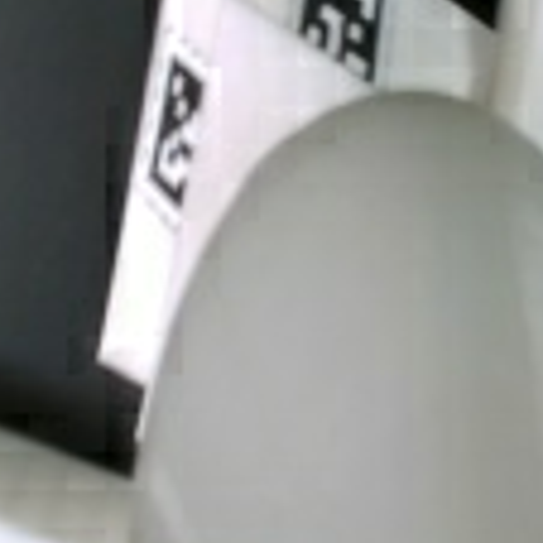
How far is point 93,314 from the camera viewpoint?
0.22m

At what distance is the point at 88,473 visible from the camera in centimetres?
22.8

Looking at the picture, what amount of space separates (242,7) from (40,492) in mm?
110

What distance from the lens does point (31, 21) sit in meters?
0.21

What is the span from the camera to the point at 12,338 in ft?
0.74

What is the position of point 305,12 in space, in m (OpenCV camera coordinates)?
(0.009, -0.037, 0.194)

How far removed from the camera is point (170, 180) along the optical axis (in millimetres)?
205

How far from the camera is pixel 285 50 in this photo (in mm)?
150

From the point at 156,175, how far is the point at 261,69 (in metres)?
0.06

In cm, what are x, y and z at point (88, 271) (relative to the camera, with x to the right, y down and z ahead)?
(-5.1, 0.0, 22.1)

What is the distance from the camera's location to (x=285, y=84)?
0.496 feet

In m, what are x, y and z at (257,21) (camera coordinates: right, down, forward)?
(-0.003, -0.028, 0.150)

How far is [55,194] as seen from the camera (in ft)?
0.72

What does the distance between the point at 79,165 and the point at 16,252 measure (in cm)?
2.3

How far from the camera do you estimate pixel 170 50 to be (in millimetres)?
203
